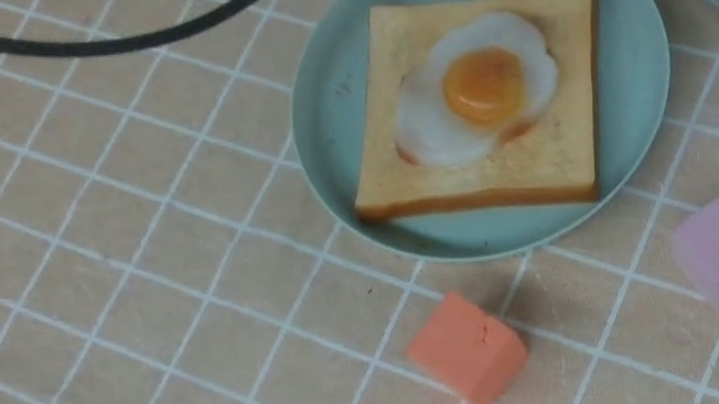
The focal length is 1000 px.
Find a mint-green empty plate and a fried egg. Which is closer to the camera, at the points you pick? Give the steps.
Mint-green empty plate: pixel (329, 107), depth ≈ 52.1 cm
Fried egg: pixel (479, 86), depth ≈ 46.8 cm
Depths: 46.8 < 52.1
Closer: fried egg
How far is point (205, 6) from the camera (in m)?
0.587
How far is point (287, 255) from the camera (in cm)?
51.4
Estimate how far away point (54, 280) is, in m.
0.539
